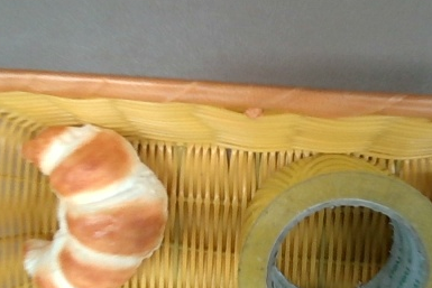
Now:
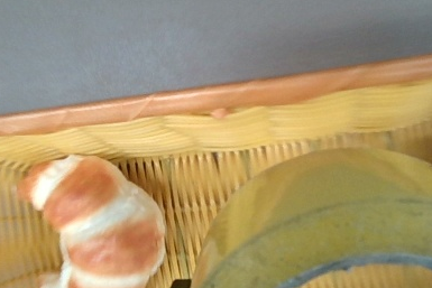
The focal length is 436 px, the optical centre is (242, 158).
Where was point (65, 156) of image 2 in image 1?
[81, 124]
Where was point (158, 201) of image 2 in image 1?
[165, 186]
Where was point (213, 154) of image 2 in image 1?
[227, 150]
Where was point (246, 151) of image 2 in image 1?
[259, 154]
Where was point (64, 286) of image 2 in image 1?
[55, 255]
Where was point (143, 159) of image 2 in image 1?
[156, 142]
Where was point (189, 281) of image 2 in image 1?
moved
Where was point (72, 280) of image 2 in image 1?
[65, 250]
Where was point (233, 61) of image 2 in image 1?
[264, 64]
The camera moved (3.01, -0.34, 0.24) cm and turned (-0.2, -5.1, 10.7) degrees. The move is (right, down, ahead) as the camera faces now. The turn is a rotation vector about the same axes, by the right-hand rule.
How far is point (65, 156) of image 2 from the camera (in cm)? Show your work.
Same point in image 1: (81, 124)
Lens distortion: small
With the camera's turn undone = (81, 124) rotated by (0.2, 5.1, -10.7) degrees = (120, 150)
Parallax in x = 120 - 65 = 55 px
Pixels from centre = 120 - 242 = -122 px
Depth = (focal length * move right - pixels from centre * move ahead) / parallax = (436 * 3.01 - (-122) * 0.24) / 55 = (1312.36 - (-29.28)) / 55 = 1341.64 / 55 = 24.4 cm
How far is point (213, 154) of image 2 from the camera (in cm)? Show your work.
Same point in image 1: (227, 150)
Lens distortion: small
With the camera's turn undone = (227, 150) rotated by (0.2, 5.1, -10.7) degrees = (264, 148)
Parallax in x = 264 - 213 = 51 px
Pixels from centre = 264 - 242 = 22 px
Depth = (focal length * move right - pixels from centre * move ahead) / parallax = (436 * 3.01 - 22 * 0.24) / 51 = (1312.36 - 5.28) / 51 = 1307.08 / 51 = 25.6 cm
